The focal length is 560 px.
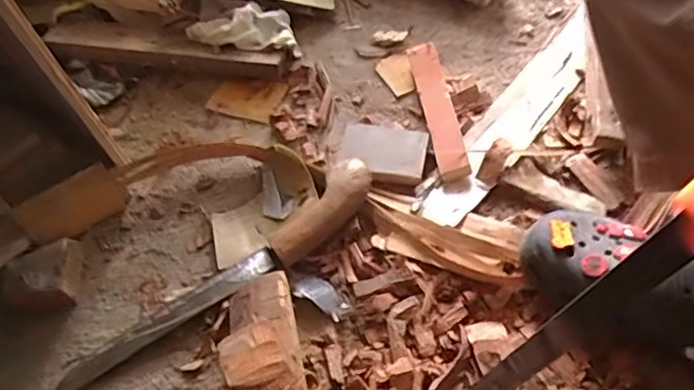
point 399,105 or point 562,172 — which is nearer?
point 562,172

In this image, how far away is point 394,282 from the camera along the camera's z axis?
21.43 inches

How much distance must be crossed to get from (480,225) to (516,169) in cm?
9.2

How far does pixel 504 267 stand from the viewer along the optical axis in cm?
54.0

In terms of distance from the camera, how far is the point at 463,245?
549mm

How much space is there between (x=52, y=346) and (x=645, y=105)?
595 mm

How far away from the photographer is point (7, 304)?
584 millimetres

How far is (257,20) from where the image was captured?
72.7 centimetres

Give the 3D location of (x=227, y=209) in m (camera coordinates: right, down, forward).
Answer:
(-0.131, 0.016, 0.630)

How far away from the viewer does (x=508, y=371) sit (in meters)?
0.489

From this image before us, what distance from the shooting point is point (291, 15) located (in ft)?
2.527

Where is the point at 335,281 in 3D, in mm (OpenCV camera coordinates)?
(-11, 85, 562)

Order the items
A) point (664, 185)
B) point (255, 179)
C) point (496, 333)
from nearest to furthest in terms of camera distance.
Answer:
point (664, 185), point (496, 333), point (255, 179)

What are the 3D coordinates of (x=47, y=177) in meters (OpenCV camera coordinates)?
(-0.342, -0.021, 0.663)

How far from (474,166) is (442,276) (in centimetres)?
13.3

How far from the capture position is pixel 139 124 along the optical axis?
0.720 m

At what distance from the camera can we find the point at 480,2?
76.3 centimetres

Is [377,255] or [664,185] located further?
[377,255]

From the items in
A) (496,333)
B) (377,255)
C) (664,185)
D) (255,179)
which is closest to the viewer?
(664,185)

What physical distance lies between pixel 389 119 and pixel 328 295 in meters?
0.241

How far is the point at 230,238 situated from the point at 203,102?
21.2 cm

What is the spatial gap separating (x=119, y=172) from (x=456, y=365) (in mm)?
408
